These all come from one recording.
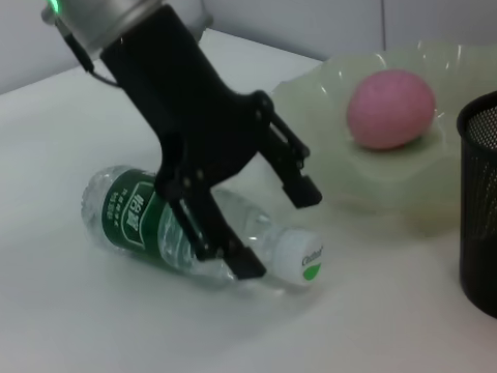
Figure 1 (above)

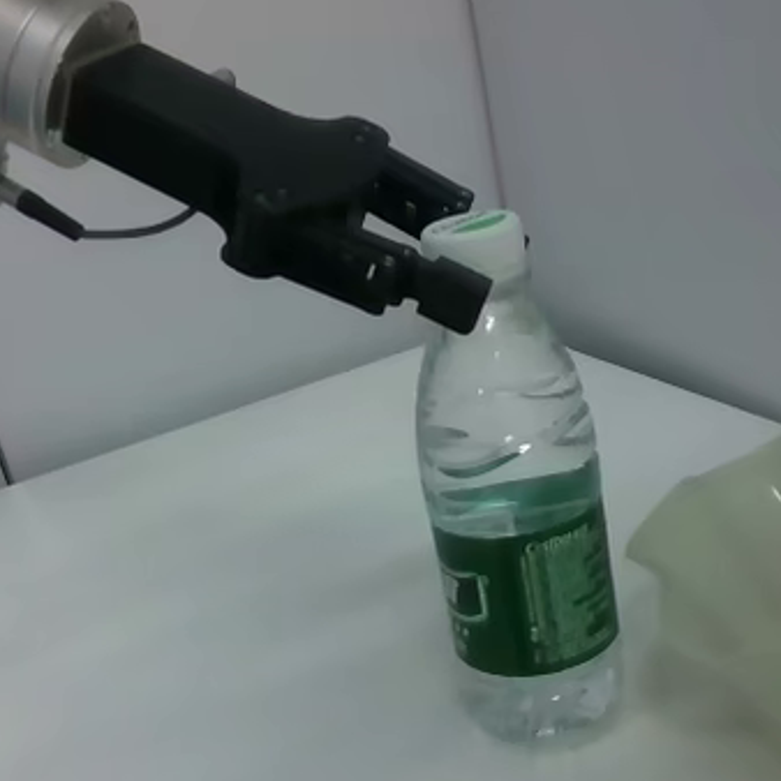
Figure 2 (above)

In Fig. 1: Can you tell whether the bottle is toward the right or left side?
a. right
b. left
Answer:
b. left
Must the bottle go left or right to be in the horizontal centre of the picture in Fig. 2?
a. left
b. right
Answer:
a. left
